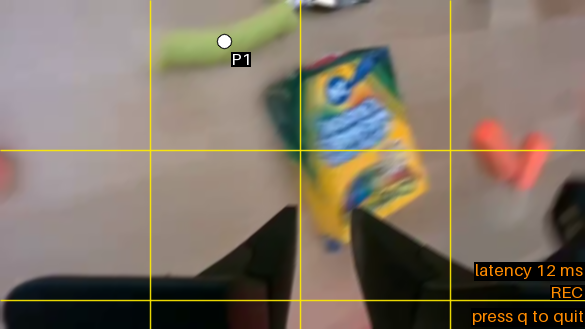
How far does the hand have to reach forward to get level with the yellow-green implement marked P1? 6.2 cm in the pointing direction.
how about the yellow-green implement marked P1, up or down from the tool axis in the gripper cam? The gripper should go up.
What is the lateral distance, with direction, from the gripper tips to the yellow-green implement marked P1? That's 4.5 cm to the left.
